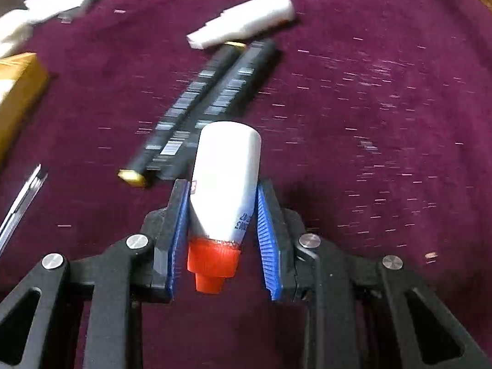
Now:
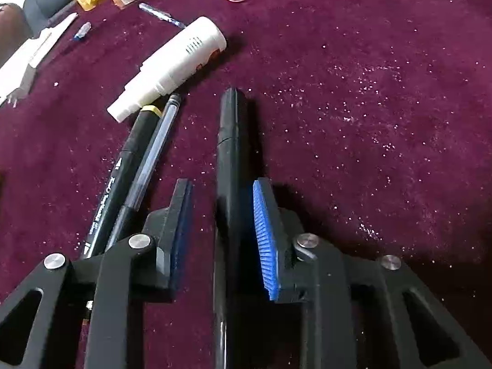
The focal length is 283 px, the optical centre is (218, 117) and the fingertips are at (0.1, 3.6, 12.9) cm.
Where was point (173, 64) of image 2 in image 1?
[252, 19]
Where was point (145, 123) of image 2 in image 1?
[226, 53]
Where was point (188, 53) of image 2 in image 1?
[266, 14]
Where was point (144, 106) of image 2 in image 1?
[227, 41]
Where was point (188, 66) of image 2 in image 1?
[262, 24]
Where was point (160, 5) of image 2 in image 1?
out of view
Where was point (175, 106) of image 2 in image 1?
[256, 48]
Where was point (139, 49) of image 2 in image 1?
[209, 3]
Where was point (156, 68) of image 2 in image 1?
[236, 17]
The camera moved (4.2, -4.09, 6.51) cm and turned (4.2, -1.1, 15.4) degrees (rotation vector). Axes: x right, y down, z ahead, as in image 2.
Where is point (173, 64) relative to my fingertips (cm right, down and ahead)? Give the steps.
Same point in image 1: (252, 19)
Lens distortion: small
Without the rotation = (252, 19) rotated by (-4.2, 1.1, -15.4) degrees = (233, 35)
Shift in x = 233 - 173 = 60 px
Pixels from centre = 233 - 218 = 15 px
Depth = (focal length × move right - pixels from centre × move ahead) / shift = (283 × 4.2 - 15 × 6.51) / 60 = (1188.6 - 97.65) / 60 = 1090.95 / 60 = 18.2 cm
Right of the camera = (x - centre x) × depth / focal length = (173 - 218) × 18.2 / 283 = -2.9 cm
Down from the camera = (y - centre y) × depth / focal length = (64 - 117) × 18.2 / 283 = -3.4 cm
Offset = (right, down, depth) - fingertips = (-2.9, -3.4, 18.2) - (0.1, 3.6, 12.9) = (-3.0, -7.0, 5.3) cm
If I closed now, would that point be between the fingertips? no
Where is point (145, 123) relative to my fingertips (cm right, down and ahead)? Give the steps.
Same point in image 1: (226, 53)
Lens distortion: small
Without the rotation = (226, 53) rotated by (-4.2, 1.1, -15.4) degrees = (217, 74)
Shift in x = 217 - 145 = 72 px
Pixels from centre = 217 - 218 = -1 px
Depth = (focal length × move right - pixels from centre × move ahead) / shift = (283 × 4.2 - (-1) × 6.51) / 72 = (1188.6 - (-6.51)) / 72 = 1195.11 / 72 = 16.6 cm
Right of the camera = (x - centre x) × depth / focal length = (145 - 218) × 16.6 / 283 = -4.3 cm
Down from the camera = (y - centre y) × depth / focal length = (123 - 117) × 16.6 / 283 = 0.4 cm
Offset = (right, down, depth) - fingertips = (-4.3, 0.4, 16.6) - (0.1, 3.6, 12.9) = (-4.4, -3.2, 3.7) cm
If I closed now, would that point be between the fingertips? no
